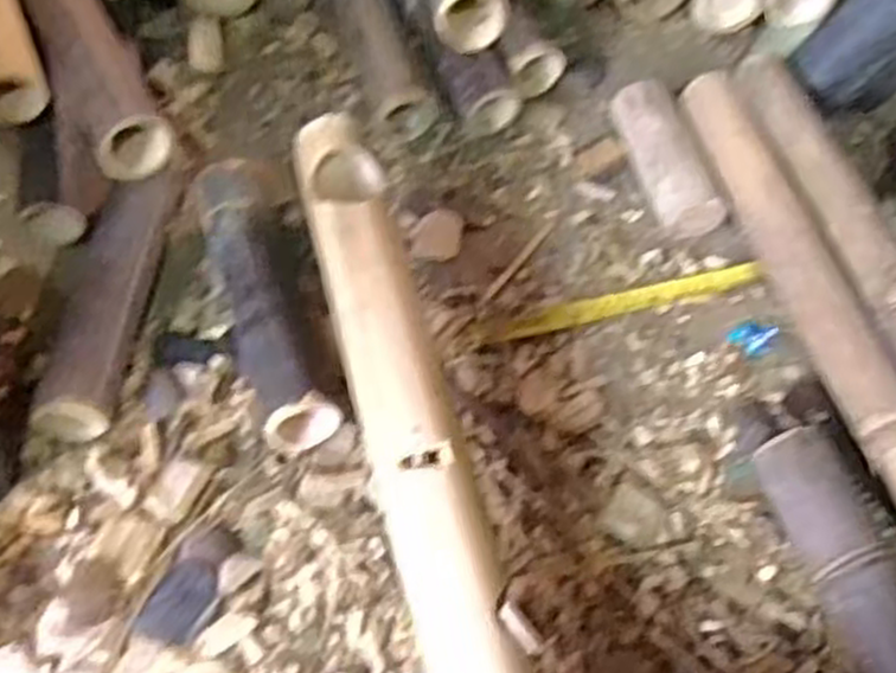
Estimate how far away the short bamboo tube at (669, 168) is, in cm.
87.6
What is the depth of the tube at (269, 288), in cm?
75.8
